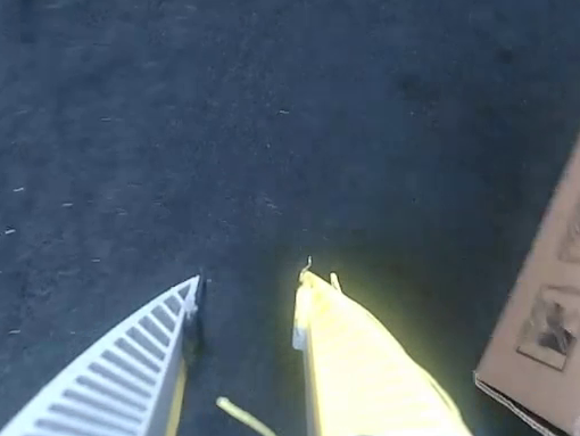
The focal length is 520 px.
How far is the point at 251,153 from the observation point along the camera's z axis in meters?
0.167

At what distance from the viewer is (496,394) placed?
16.3 cm

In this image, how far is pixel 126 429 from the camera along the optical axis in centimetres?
8.3

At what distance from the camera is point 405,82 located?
17.3 centimetres

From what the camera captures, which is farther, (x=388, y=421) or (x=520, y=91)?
(x=520, y=91)

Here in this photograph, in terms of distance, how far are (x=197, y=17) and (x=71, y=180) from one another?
0.215 ft

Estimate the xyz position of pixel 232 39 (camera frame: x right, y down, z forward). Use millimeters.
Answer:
(-19, -58, 167)

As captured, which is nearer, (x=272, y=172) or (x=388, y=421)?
(x=388, y=421)

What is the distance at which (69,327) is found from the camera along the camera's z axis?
6.24 inches

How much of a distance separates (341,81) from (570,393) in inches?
4.33

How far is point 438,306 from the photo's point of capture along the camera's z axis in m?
0.173

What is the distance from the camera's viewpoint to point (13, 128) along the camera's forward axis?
15.8 centimetres

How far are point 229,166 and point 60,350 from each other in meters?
0.078

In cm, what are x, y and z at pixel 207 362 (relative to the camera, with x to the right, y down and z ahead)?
(-2.6, 4.6, 16.5)

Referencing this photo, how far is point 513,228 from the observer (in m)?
0.177

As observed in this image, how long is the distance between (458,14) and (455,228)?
2.79 inches

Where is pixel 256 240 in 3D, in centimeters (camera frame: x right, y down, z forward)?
(-1.1, 0.7, 16.7)

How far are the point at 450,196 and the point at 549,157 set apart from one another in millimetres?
36

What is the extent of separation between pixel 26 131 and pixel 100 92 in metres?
0.026

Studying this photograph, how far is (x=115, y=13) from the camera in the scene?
0.162 meters
